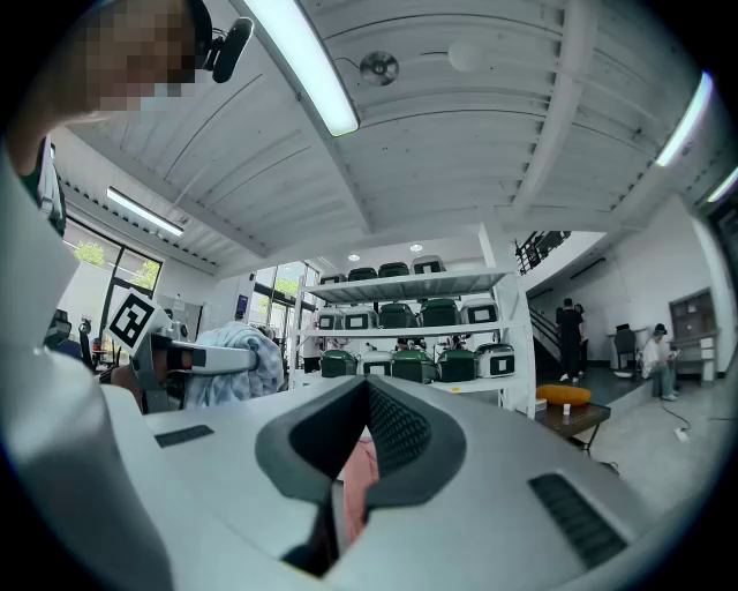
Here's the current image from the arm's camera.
what is distance of the spot at x=430, y=334 to the camera roughly 1.22 m
At what distance from the camera does the cloth at x=266, y=379 appear? roughly 0.23 m
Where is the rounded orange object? On the low brown table
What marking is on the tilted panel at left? A black-and-white square marker
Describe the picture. A fisheye view past a gripper shows a bright indoor space with a white rack of green and white cases, a few people, and a low table.
Tell me if the white rack at x=404, y=330 is beyond 2 m from the camera. no
depth from camera for the spot at x=453, y=256 roughly 5.03 m
